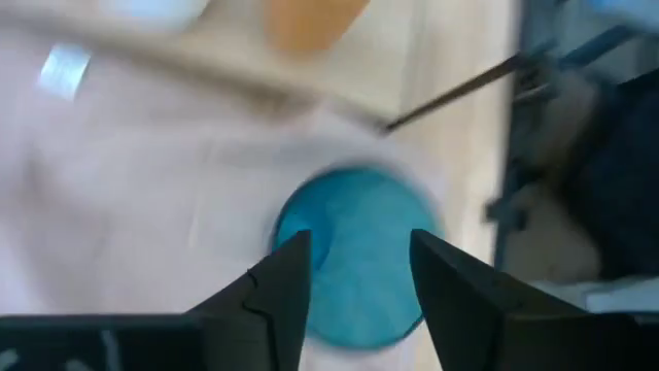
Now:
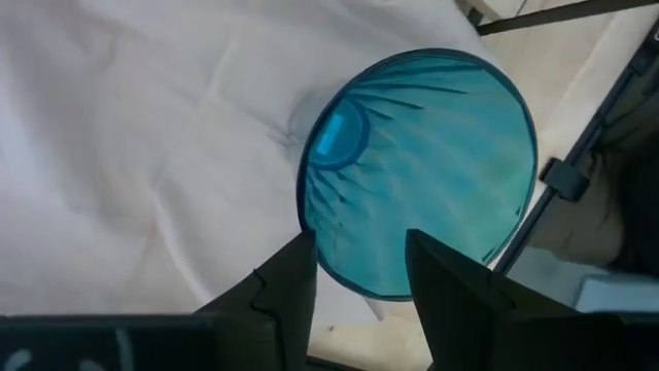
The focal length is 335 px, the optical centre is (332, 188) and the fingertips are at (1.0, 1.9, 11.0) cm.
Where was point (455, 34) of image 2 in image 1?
[364, 143]
